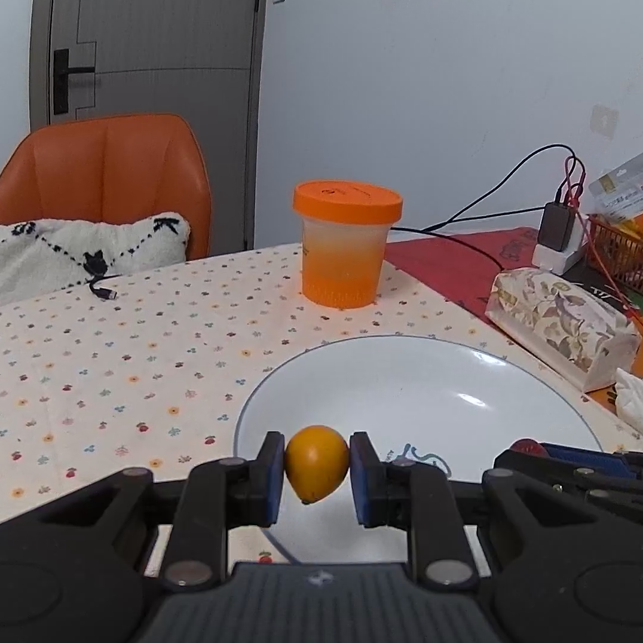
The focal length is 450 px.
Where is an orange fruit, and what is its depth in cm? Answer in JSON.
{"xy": [315, 464], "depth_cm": 13.1}
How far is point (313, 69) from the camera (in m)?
1.28
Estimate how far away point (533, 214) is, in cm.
83.0
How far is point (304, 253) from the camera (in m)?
0.42
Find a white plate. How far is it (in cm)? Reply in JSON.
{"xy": [443, 380], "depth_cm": 29.6}
